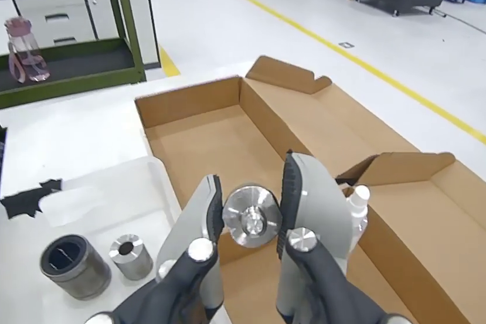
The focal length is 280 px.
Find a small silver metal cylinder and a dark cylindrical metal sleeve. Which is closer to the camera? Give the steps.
Small silver metal cylinder: pixel (130, 257), depth ≈ 32.3 cm
Dark cylindrical metal sleeve: pixel (74, 269), depth ≈ 29.2 cm
Depths: 29.2 < 32.3
Closer to the camera: dark cylindrical metal sleeve
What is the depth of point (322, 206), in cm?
10.1
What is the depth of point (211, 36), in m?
2.392
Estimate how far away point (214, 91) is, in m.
0.567
